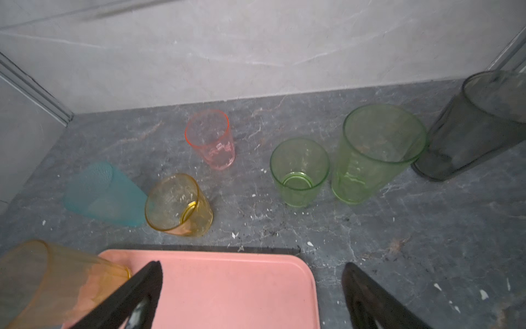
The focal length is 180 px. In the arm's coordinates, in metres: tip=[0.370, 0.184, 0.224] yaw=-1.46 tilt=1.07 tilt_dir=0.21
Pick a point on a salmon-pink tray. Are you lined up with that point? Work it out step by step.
Salmon-pink tray: pixel (223, 290)
Going straight down, the gripper lands at: (274, 287)
Gap right in the picture ≈ -0.077 m
Gap up in the picture ≈ -0.003 m
Picture right, in the arm's axes = (cos(yaw), sin(yaw)) = (cos(-1.46), sin(-1.46)) = (0.111, -0.994)
Picture up, in the arm's axes = (-sin(yaw), cos(yaw)) = (0.994, 0.111)
Move = gap right × picture right + gap up × picture up = -0.077 × (0.111, -0.994) + (-0.003) × (0.994, 0.111) = (-0.012, 0.076) m
Goal = tip + move = (0.370, 0.184) + (-0.012, 0.076) = (0.358, 0.260) m
Distance to move = √((-0.012)² + 0.076²) = 0.077 m
Lined up (within 0.02 m)? 0.077 ≥ 0.02, so no
